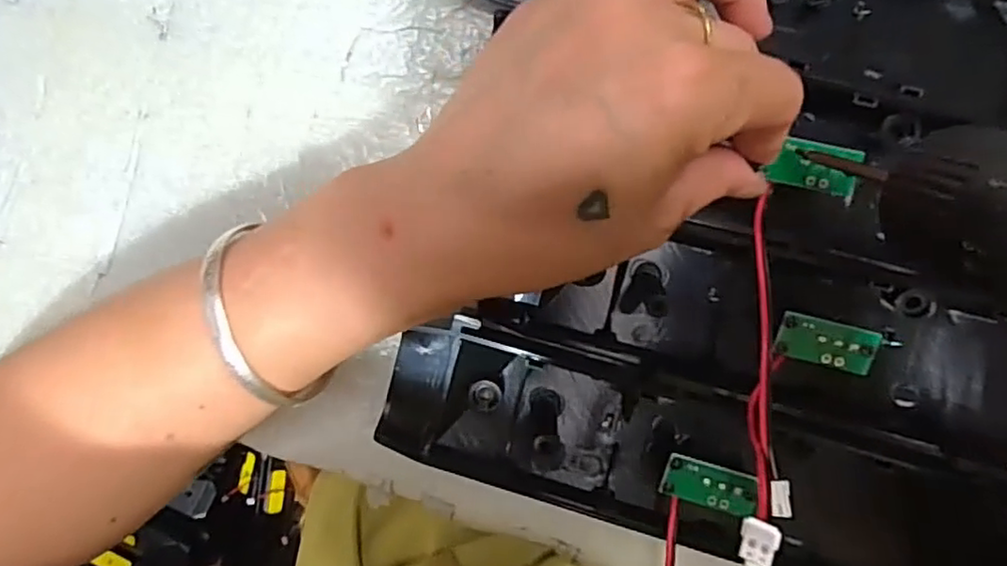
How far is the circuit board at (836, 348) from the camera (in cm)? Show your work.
Opposite edges: (776, 332), (876, 357)
Actual size ≈ 3.3 cm
Size in pixels = √((876 - 776)² + (357 - 332)²) = 103 px
Focal length ≈ 630 px
Depth = focal length · actual size / size in pixels = 630 · 3.3 / 103 = 20.2 cm
